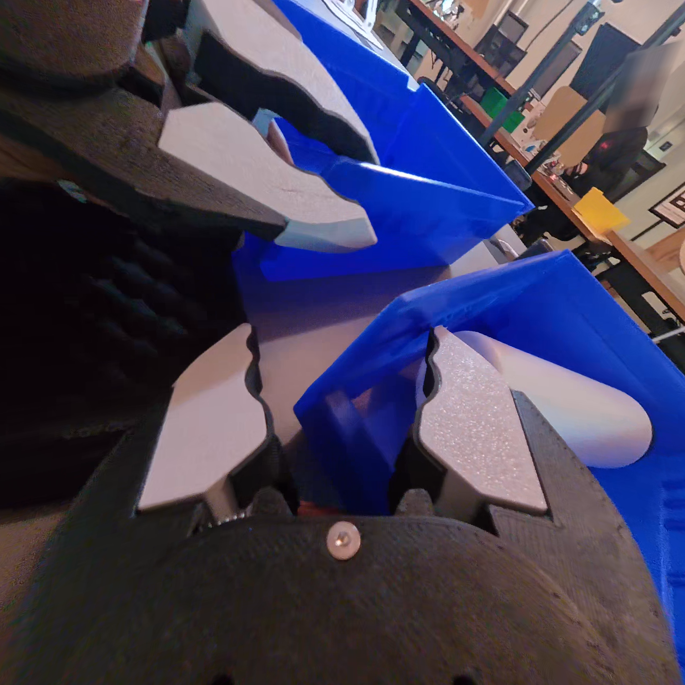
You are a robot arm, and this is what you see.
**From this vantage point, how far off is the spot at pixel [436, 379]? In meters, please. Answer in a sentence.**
Its depth is about 0.093 m.

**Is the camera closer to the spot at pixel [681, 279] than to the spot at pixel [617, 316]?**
No.

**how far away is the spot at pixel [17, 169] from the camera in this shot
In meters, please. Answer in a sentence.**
I'd say 0.094 m.

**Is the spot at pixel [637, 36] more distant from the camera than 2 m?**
Yes.

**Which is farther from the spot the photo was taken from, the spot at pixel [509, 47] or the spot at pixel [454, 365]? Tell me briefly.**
Looks like the spot at pixel [509, 47].

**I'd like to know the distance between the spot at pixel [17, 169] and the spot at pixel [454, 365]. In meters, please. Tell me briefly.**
Somewhere around 0.159 m.

